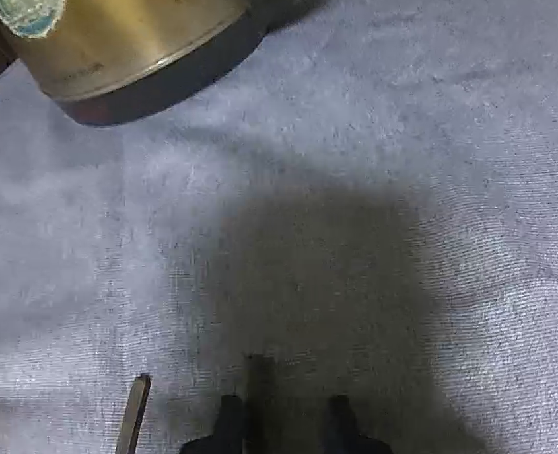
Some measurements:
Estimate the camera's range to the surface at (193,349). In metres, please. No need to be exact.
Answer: 0.14 metres
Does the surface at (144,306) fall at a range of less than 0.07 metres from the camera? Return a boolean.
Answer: False
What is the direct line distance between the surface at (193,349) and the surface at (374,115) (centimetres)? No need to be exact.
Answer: 13 centimetres
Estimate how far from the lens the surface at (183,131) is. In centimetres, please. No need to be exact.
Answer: 20 centimetres
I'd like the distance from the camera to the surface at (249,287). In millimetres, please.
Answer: 148 millimetres
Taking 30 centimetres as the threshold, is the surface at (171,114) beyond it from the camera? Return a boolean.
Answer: False
